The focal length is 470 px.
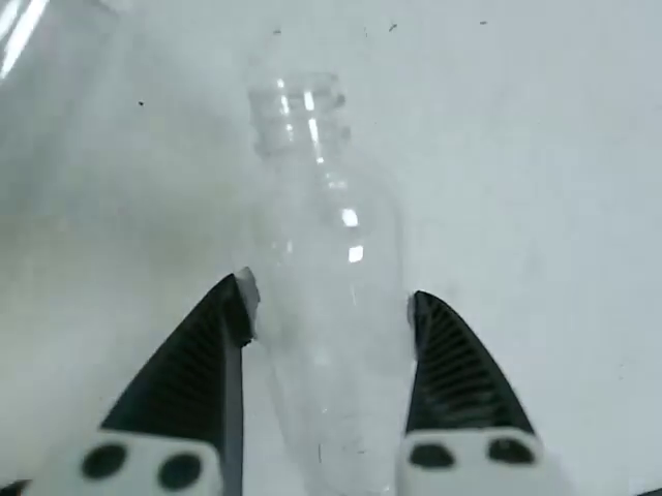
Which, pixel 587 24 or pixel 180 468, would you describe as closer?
pixel 180 468

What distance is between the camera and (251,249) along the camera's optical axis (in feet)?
0.529

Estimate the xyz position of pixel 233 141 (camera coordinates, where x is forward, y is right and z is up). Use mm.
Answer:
(156, -36, 36)

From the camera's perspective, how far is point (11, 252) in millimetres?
145

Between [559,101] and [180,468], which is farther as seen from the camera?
[559,101]

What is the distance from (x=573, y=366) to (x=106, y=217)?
0.627 ft

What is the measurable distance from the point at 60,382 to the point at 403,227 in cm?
12.8

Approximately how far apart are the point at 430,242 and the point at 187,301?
0.300 feet

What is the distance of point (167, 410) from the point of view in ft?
0.283

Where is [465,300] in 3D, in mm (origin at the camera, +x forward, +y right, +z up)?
(185, 49, -21)

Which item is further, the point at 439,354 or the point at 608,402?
the point at 608,402

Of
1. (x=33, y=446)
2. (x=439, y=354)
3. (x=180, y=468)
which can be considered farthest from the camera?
(x=33, y=446)

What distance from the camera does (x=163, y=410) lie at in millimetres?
86

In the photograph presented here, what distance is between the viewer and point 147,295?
15.6 cm

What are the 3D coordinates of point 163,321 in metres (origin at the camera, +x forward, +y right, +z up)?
(0.158, -0.060, -0.025)

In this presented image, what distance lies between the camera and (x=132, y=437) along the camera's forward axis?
78 millimetres

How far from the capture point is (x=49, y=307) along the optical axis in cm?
15.0

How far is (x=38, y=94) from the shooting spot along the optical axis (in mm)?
141

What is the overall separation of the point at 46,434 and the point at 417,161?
0.517 ft

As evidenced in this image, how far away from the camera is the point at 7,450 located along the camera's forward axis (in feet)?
0.496

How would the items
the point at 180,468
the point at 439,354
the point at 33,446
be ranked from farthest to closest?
the point at 33,446 → the point at 439,354 → the point at 180,468

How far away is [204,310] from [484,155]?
12.1 centimetres
